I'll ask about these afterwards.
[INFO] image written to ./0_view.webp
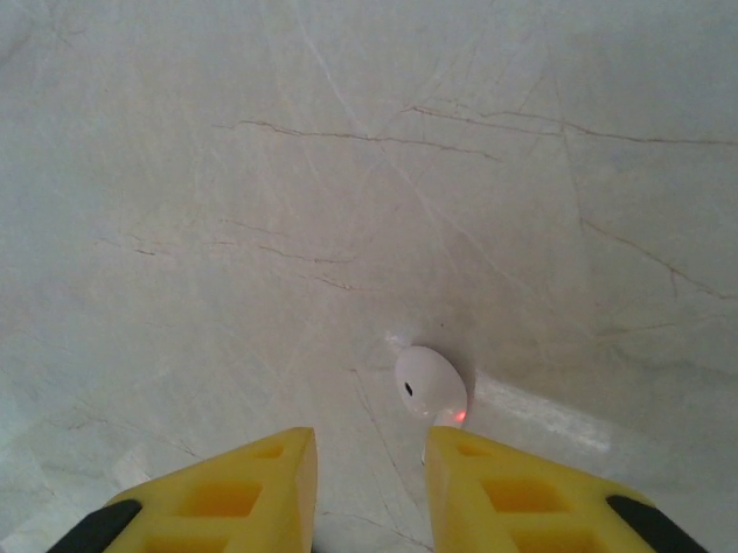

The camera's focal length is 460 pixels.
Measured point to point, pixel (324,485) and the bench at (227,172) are 4 inches apart.
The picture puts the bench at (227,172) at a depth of 5 inches.
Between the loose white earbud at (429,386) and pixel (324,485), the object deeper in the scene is pixel (324,485).
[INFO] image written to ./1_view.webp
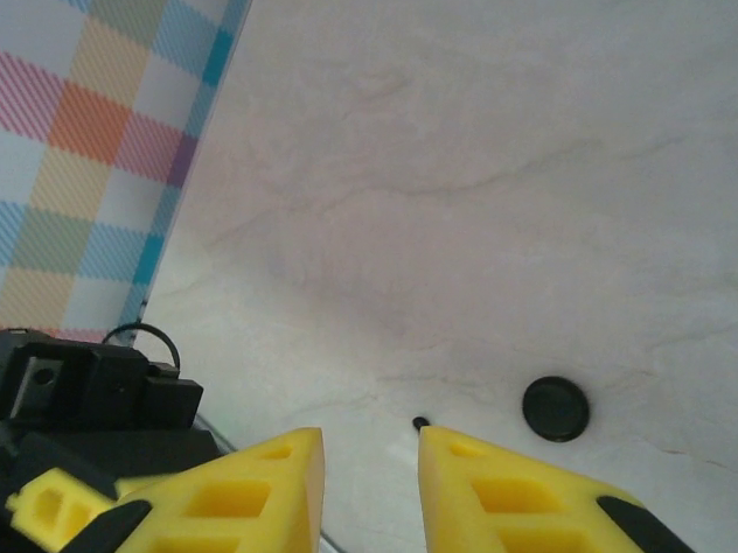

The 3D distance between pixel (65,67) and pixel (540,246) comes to 24 inches.
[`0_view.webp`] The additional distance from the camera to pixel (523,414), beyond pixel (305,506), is 1 inch.
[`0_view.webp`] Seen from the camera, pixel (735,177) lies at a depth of 3 inches.
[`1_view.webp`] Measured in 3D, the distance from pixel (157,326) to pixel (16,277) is 8 inches.
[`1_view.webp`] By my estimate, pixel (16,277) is 24 inches from the camera.
